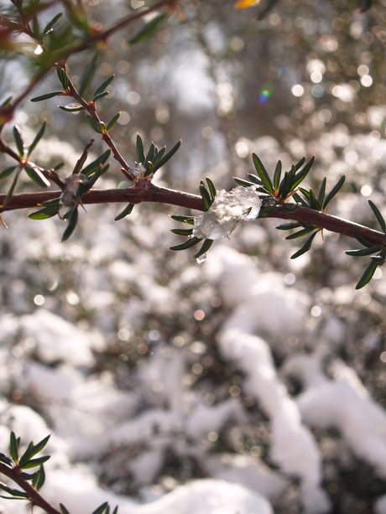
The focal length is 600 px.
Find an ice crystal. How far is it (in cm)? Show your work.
Pixel: (227, 212)
Opposite edges: (193, 235), (257, 193)
Size in pixels = √((257 − 193)² + (235 − 193)²) = 77 px
Physical size ≈ 3.1 cm
Depth = focal length × physical size / size in pixels = 600 × 3.1 / 77 = 24.2 cm
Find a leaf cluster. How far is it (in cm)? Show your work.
Pixel: (190, 220)
Opposite edges: (185, 249), (210, 179)
Size in pixels = √((210 − 185)² + (249 − 179)²) = 74 px
Physical size ≈ 3.0 cm
Depth = focal length × physical size / size in pixels = 600 × 3.0 / 74 = 24.3 cm
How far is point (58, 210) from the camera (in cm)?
23.0
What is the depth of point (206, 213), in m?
0.244
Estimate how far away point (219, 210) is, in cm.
24.4
